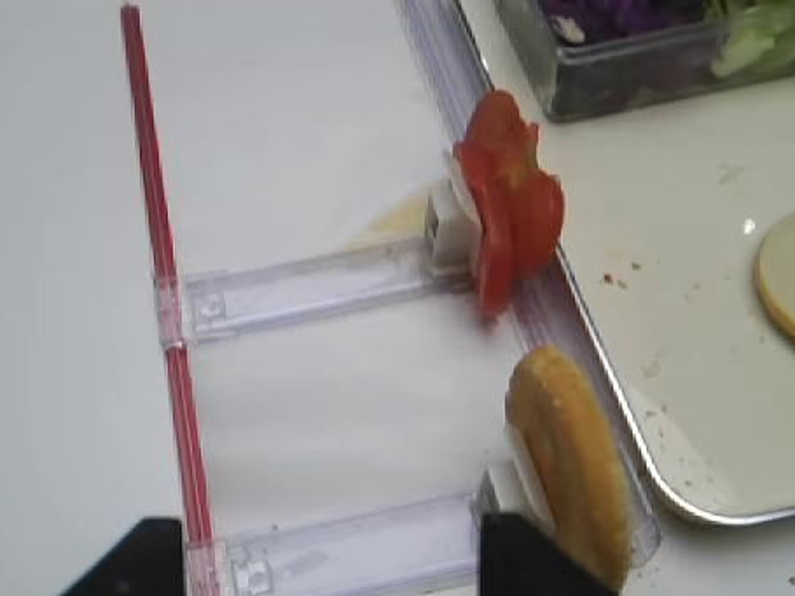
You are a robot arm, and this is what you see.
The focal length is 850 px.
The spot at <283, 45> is 0.000 m above the work surface.
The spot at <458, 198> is 0.056 m above the work surface.
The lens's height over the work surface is 0.348 m.
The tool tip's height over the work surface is 0.228 m.
